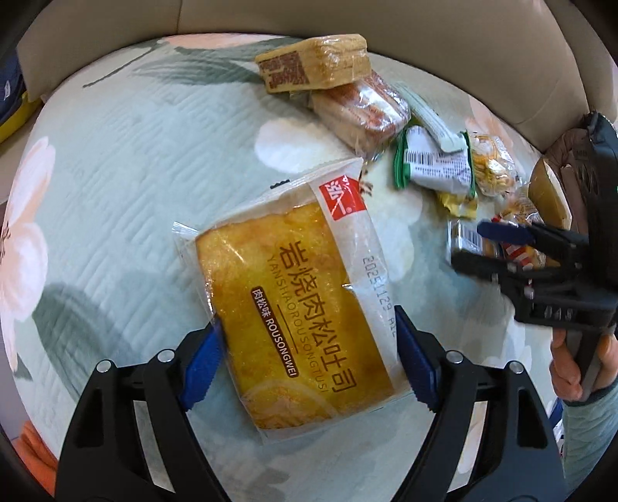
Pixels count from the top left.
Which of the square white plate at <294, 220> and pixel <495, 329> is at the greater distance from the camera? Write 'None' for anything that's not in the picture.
None
The toast pack at <294, 309> is how far from the camera? (Unit: mm) Digits only. Write 'None' for anything that's not in the picture.
92
